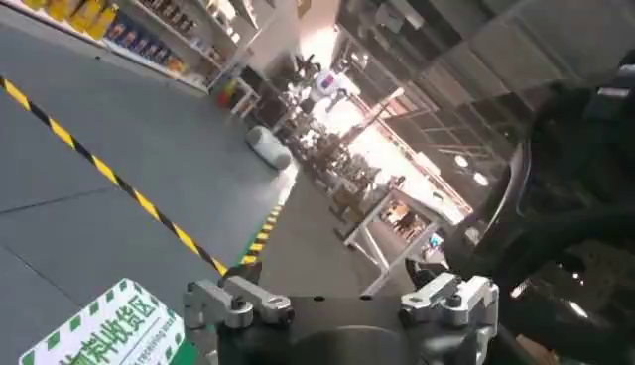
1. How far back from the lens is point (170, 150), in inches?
75.3 inches.
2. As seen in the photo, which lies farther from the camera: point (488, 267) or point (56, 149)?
Point (56, 149).
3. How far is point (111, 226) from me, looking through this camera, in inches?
38.1 inches.
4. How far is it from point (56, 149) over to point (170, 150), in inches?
33.8 inches.
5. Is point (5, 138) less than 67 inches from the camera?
Yes.
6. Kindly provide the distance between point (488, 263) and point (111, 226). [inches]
40.2 inches.
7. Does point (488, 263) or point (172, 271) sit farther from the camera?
Point (172, 271).
